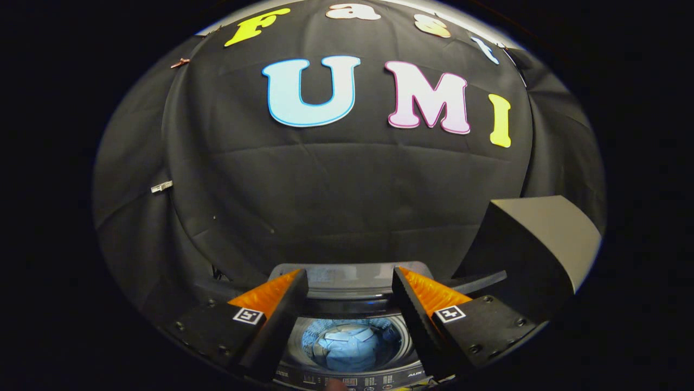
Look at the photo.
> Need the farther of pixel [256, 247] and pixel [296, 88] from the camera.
My answer is pixel [256, 247].
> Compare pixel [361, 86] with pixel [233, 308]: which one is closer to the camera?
Pixel [233, 308], it seems.
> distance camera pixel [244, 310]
About 6.5 centimetres.
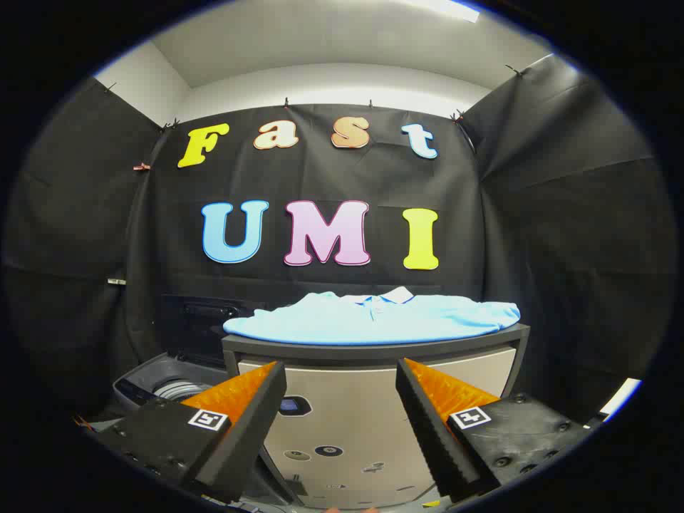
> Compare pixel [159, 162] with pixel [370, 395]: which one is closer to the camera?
Pixel [370, 395], it seems.
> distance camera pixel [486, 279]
About 99.9 centimetres.
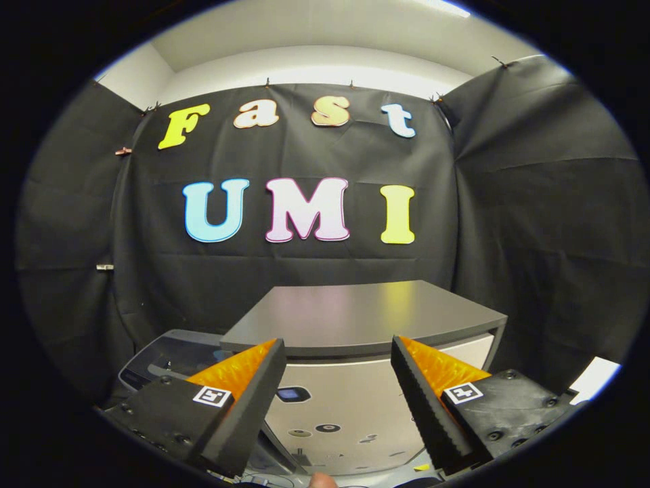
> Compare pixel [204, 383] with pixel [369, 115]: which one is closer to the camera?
Pixel [204, 383], it seems.
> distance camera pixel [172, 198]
About 97.5 centimetres.
